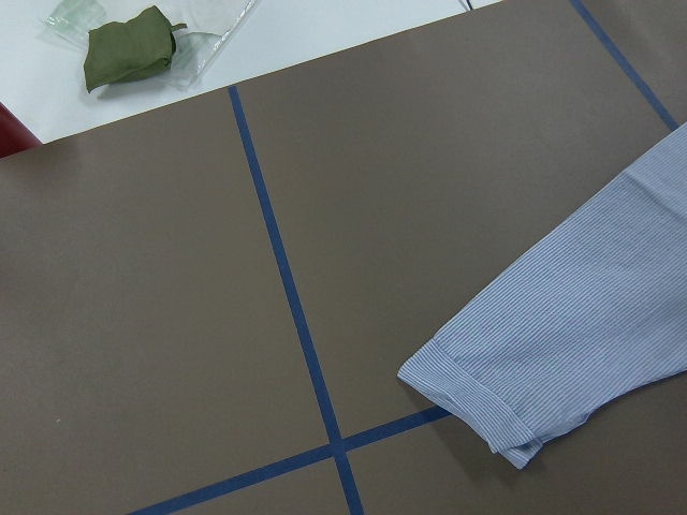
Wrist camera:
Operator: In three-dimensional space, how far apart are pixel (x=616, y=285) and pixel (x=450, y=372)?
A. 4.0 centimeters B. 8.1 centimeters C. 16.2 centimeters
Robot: C. 16.2 centimeters
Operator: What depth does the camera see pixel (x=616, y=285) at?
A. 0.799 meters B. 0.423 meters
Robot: B. 0.423 meters
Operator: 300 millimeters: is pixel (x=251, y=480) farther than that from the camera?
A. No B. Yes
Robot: B. Yes
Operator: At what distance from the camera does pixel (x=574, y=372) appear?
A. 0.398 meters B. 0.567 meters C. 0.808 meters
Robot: A. 0.398 meters
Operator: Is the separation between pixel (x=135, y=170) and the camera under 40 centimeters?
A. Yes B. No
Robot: B. No
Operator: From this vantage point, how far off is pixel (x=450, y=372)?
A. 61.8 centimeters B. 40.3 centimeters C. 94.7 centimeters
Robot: B. 40.3 centimeters
